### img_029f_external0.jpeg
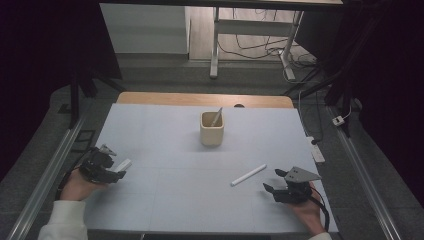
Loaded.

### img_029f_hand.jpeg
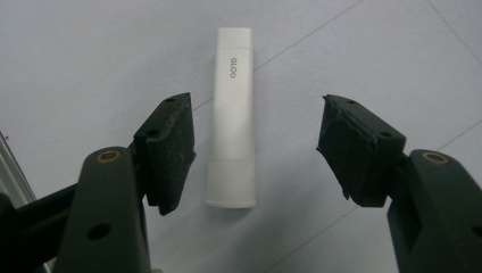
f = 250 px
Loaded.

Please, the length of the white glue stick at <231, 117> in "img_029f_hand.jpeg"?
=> About 3.5in
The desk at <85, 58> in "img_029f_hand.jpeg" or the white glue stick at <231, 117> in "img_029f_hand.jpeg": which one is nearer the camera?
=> The white glue stick
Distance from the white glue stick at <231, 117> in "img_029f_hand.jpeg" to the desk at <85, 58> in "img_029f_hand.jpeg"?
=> About 3.9in
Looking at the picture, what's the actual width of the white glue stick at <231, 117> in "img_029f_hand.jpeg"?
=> About 0.8in
